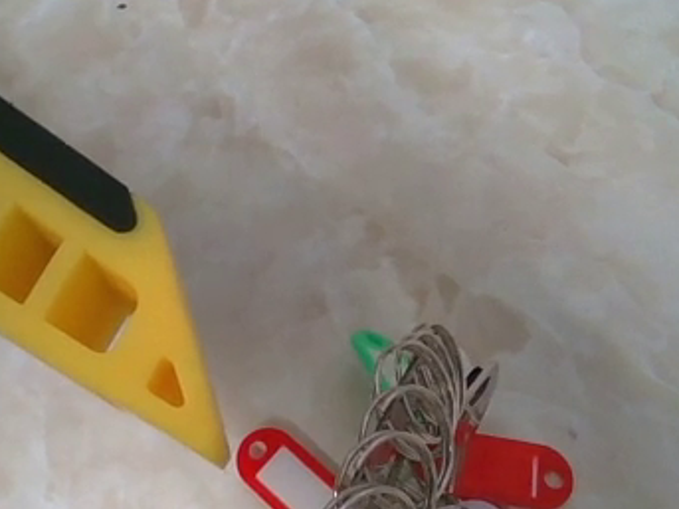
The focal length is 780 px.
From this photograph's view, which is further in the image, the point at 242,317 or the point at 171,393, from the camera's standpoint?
the point at 242,317

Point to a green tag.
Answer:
(369,351)

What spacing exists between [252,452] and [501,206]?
0.131 m

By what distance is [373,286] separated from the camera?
0.965ft

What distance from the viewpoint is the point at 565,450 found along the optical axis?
0.257 m

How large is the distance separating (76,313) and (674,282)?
0.231m

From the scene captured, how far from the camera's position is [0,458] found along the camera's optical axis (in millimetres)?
276

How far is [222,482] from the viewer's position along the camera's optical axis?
0.865 ft

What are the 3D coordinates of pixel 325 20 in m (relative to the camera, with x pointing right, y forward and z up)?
(-0.007, 0.362, 0.104)

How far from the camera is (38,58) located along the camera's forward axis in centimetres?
37.6

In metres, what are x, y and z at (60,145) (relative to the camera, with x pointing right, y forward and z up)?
(-0.038, 0.106, 0.015)

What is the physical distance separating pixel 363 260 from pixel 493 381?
0.068 m

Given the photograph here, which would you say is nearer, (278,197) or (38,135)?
(38,135)

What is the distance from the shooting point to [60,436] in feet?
0.913

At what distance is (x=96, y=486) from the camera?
26.7cm

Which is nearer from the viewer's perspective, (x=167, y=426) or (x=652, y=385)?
(x=167, y=426)

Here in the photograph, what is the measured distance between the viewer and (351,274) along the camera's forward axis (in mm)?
298

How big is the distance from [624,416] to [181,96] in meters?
0.225

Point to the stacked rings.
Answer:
(404,438)
